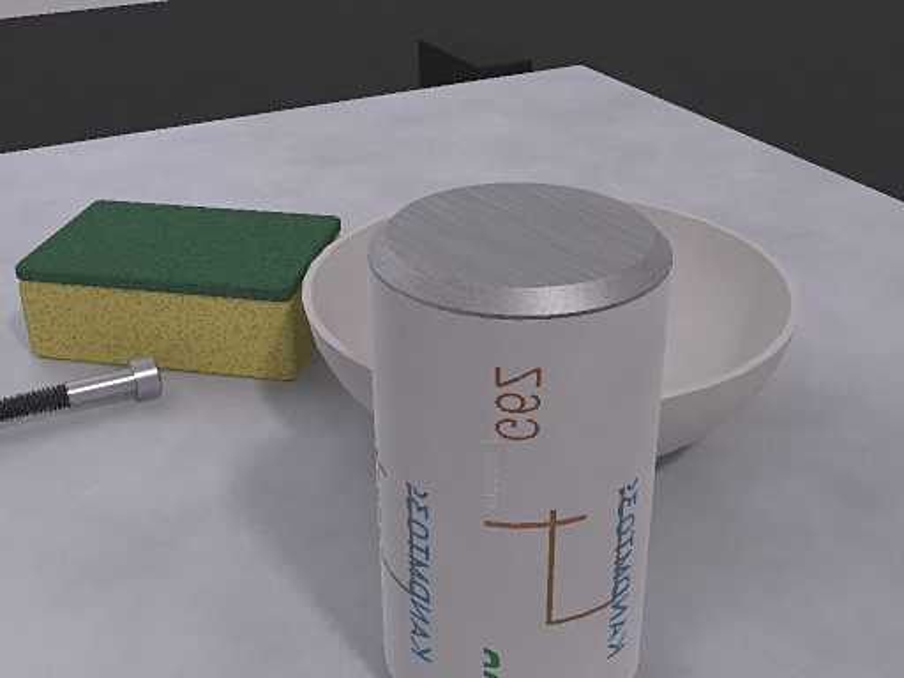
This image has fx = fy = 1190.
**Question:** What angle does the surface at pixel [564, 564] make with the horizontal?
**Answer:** 90 deg.

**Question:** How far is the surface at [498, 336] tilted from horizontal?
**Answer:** 90 deg.

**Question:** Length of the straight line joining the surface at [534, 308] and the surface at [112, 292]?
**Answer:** 25.2 centimeters.

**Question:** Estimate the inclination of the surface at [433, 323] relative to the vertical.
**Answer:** 0 deg.

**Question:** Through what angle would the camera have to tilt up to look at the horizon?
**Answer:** 28 deg.

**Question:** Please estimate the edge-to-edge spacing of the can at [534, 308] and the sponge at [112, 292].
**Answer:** 13.0 centimeters.

